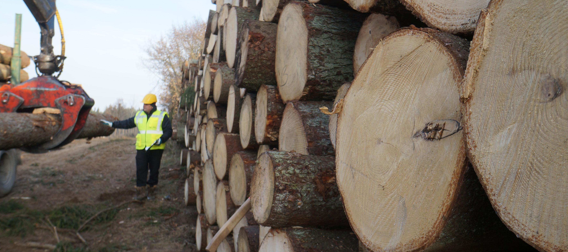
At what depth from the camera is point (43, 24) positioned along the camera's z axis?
207 inches

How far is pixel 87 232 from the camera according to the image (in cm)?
432

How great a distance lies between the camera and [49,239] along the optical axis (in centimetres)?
396

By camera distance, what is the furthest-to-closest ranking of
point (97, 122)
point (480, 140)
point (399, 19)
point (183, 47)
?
1. point (183, 47)
2. point (97, 122)
3. point (399, 19)
4. point (480, 140)

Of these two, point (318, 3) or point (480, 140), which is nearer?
point (480, 140)

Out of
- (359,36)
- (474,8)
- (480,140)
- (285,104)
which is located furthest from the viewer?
(285,104)

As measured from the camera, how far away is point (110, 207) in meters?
5.13

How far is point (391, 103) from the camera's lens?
101 centimetres

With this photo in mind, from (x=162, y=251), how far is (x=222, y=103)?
6.17 ft

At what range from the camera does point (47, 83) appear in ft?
13.8

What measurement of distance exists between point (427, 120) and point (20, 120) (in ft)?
13.3

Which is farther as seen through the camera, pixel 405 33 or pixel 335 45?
pixel 335 45

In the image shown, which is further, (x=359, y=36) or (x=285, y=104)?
(x=285, y=104)

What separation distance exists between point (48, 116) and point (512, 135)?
15.6ft

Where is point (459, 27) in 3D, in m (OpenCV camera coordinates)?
(0.47, -0.26, 0.92)

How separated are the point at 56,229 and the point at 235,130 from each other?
2842 mm

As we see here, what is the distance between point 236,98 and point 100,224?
307 centimetres

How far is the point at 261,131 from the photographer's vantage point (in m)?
2.33

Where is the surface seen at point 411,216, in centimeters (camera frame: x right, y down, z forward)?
(34, 24, 90)

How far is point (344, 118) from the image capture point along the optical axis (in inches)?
48.9

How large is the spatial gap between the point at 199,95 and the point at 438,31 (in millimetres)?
5558

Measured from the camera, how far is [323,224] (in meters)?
1.61

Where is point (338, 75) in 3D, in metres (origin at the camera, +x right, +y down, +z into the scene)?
(0.30, -0.28, 1.84)
